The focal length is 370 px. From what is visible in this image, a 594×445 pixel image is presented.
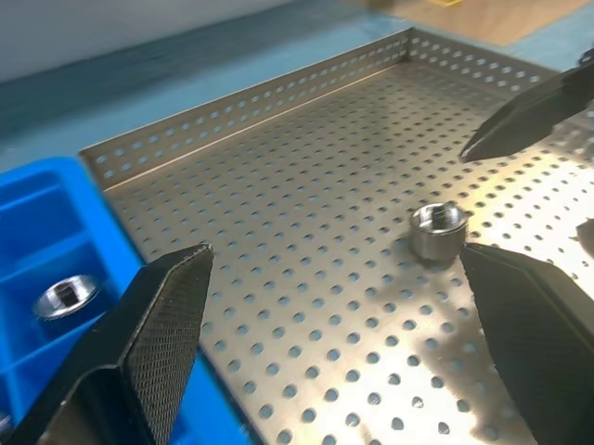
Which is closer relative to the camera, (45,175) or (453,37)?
(45,175)

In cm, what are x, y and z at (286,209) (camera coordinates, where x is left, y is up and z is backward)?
(0.9, 1.0, -28.4)

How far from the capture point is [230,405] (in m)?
0.185

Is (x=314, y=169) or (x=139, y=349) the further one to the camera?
(x=314, y=169)

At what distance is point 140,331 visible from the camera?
6.3 centimetres

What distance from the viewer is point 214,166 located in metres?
0.330

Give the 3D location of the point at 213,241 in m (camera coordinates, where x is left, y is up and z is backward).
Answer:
(0.061, -0.013, -0.266)

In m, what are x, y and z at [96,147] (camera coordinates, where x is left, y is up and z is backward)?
(0.165, 0.062, -0.296)

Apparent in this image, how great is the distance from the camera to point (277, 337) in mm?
211

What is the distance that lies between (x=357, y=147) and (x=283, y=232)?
0.123m

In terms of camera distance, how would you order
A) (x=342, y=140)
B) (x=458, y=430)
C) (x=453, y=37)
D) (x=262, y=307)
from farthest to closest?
(x=453, y=37) > (x=342, y=140) > (x=262, y=307) > (x=458, y=430)

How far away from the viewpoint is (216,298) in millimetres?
232

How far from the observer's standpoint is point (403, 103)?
0.396 metres

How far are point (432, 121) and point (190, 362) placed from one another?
13.79 inches

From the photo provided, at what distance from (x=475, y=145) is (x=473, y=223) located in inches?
4.08

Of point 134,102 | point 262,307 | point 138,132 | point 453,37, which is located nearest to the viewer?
point 262,307

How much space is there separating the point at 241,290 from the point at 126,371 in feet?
0.586

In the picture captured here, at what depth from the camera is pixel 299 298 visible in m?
0.228

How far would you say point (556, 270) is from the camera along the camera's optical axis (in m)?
0.076

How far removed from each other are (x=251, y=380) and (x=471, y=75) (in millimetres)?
402

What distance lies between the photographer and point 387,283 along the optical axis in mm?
232

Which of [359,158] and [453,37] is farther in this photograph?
[453,37]

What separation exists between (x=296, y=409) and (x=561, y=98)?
0.198m
